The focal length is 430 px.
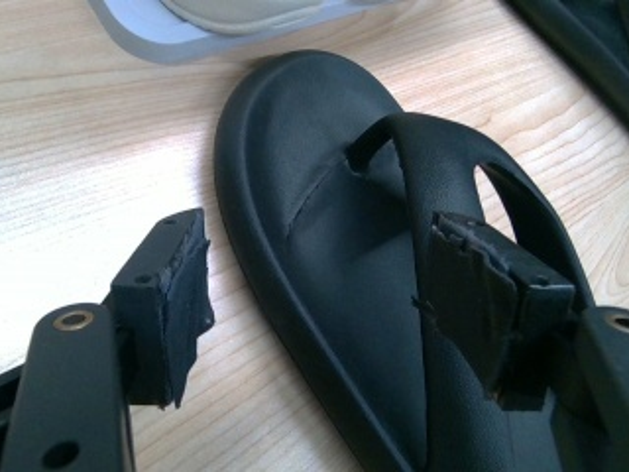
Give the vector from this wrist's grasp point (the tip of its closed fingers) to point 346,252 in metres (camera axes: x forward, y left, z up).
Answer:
(0.063, -0.013, -0.005)

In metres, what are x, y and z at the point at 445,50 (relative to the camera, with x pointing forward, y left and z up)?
(0.279, -0.082, 0.118)

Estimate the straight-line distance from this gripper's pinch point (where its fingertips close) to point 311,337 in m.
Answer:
0.05

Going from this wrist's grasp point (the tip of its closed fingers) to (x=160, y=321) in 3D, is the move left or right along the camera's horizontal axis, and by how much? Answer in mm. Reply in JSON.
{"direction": "left", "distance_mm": 26}

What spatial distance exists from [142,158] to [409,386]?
0.439 ft

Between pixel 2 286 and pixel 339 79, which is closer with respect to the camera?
pixel 2 286

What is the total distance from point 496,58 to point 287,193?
217 mm

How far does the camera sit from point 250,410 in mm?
153

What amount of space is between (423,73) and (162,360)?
0.24 meters

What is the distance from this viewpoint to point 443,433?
0.463 ft

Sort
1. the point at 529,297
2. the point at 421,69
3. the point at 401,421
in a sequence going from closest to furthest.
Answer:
the point at 529,297, the point at 401,421, the point at 421,69

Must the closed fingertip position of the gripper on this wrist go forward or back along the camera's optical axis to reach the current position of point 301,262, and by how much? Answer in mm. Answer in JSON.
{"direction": "forward", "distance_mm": 50}

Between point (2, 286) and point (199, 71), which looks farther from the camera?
point (199, 71)

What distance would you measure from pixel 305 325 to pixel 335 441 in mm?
51

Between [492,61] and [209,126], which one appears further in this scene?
[492,61]

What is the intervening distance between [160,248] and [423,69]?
0.23m

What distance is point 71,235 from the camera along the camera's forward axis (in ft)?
0.46

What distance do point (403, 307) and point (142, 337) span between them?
125 mm

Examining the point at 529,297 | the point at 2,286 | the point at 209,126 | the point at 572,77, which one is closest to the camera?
the point at 529,297

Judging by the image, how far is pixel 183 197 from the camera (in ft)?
0.54

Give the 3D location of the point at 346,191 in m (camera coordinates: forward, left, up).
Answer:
(0.185, -0.013, 0.019)

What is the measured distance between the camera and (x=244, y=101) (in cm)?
17.1

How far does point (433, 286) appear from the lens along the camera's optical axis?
104 mm

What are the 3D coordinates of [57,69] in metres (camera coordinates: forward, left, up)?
(0.156, 0.099, 0.064)

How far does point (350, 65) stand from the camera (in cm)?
20.5

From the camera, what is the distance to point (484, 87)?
286 mm

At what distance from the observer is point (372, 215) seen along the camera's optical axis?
18.7 centimetres
